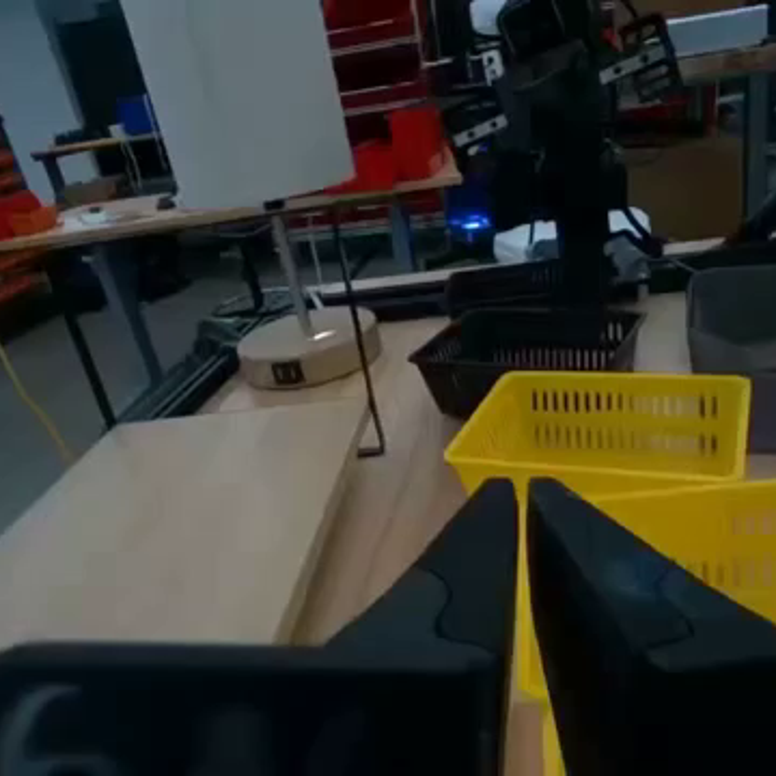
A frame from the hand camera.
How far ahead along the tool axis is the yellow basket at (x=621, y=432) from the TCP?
~32.0 centimetres
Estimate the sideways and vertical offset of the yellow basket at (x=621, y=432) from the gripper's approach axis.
8.9 centimetres to the right and 12.2 centimetres down
